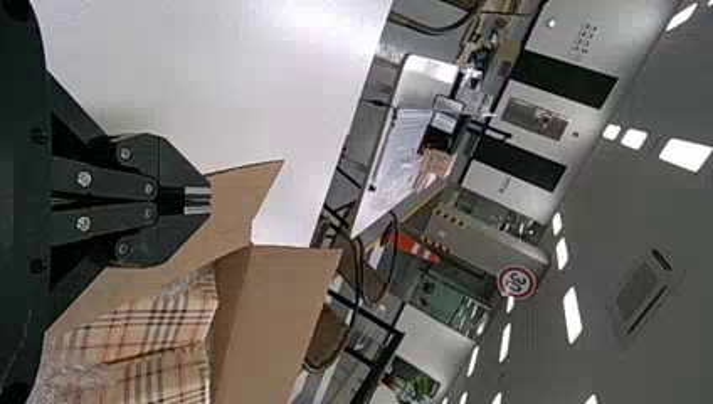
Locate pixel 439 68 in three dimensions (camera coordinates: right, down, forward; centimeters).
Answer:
(28.0, -44.8, 122.7)

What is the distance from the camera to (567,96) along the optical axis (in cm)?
896.9

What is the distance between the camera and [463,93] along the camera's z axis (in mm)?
1365

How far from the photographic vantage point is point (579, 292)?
519.4 cm

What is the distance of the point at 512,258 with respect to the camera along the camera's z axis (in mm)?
7876

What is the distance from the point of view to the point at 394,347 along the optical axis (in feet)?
6.844

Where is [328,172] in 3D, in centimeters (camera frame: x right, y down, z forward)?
(-4.4, -4.4, 57.0)

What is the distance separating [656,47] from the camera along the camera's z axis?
25.367ft

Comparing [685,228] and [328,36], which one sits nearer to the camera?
[328,36]

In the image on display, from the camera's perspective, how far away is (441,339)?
35.714ft

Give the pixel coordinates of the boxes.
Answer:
[169, 324]

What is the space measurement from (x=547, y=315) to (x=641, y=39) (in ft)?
22.023

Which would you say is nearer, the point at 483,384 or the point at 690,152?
the point at 690,152

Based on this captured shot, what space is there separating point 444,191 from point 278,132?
10.041m

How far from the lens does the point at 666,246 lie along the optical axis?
353.8 centimetres

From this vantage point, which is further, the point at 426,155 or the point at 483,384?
the point at 483,384

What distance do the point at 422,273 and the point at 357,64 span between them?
11.801 metres

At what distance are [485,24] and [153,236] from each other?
5.127 meters
